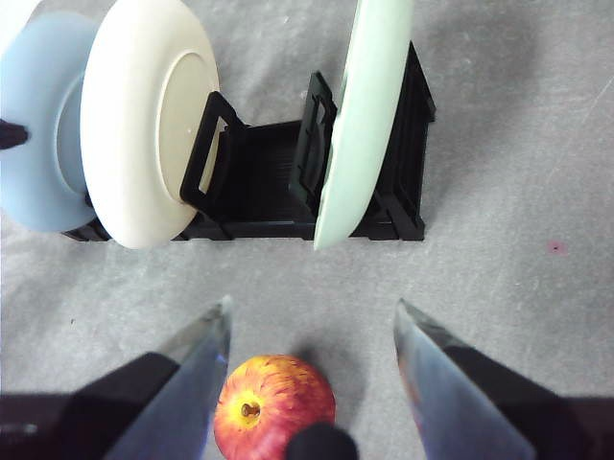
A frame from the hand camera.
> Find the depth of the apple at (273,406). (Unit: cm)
Close to 24.9 cm.
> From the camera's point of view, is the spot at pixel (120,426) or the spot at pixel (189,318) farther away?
The spot at pixel (189,318) is further.
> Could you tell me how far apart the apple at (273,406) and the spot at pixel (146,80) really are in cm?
Close to 21.0 cm.
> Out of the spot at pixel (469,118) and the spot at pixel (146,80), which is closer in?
Should be the spot at pixel (146,80).
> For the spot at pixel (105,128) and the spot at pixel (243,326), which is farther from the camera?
The spot at pixel (243,326) is deeper.
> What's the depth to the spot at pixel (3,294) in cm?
Roughly 51.9 cm from the viewpoint.
